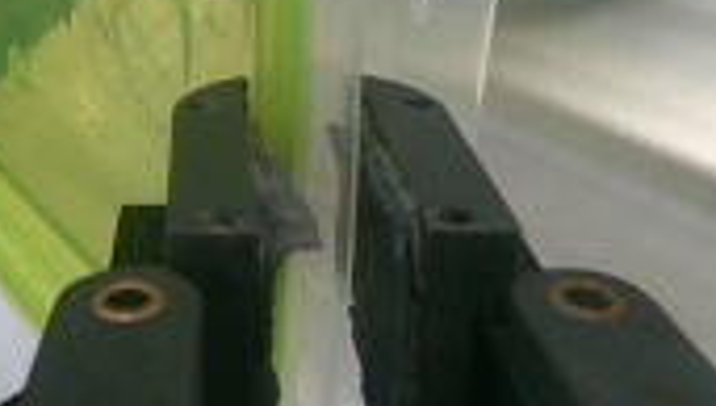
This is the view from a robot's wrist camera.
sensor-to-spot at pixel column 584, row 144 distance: 435 millimeters
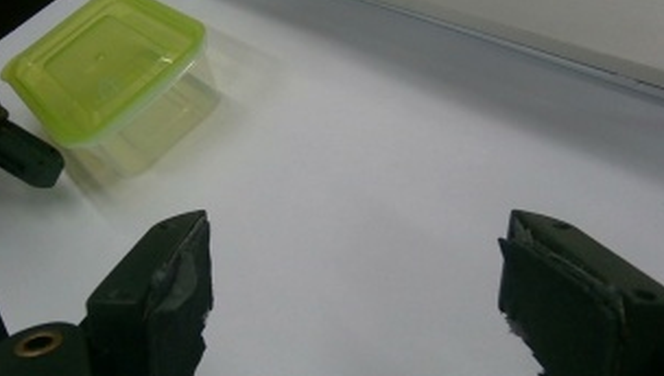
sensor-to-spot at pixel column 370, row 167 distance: 253 millimeters
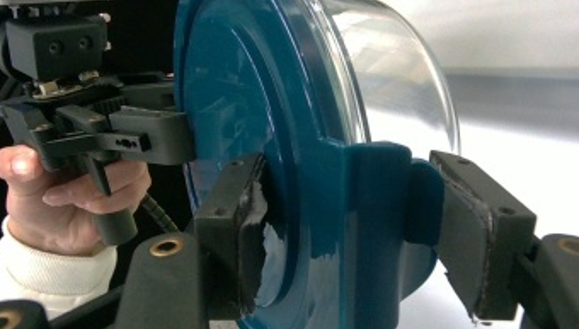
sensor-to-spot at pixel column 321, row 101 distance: 82 millimeters
